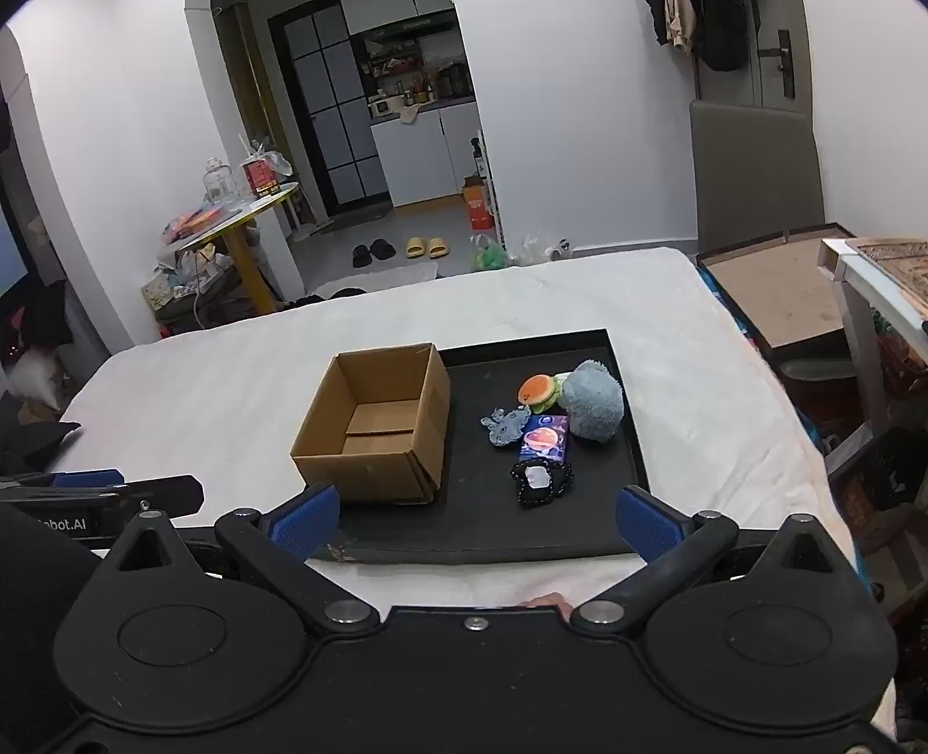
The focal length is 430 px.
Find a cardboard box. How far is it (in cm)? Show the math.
Position in the image: (372, 433)
Edge pixels: (304, 421), (446, 423)
Span in pixels = √((446 − 304)² + (423 − 421)²) = 142 px
True span ≈ 18.4 cm
Depth = focal length × true span / span in pixels = 430 × 18.4 / 142 = 55.7 cm
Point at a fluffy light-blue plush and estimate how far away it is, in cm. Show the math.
Position in the image: (591, 399)
Edge pixels: (568, 375), (615, 432)
Span in pixels = √((615 − 568)² + (432 − 375)²) = 74 px
True span ≈ 9.0 cm
Depth = focal length × true span / span in pixels = 430 × 9.0 / 74 = 52.3 cm
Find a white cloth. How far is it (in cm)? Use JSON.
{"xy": [214, 406], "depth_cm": 79.0}
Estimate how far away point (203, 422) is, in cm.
75.6
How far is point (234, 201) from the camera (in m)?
1.32
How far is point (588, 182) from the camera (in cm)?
168.0
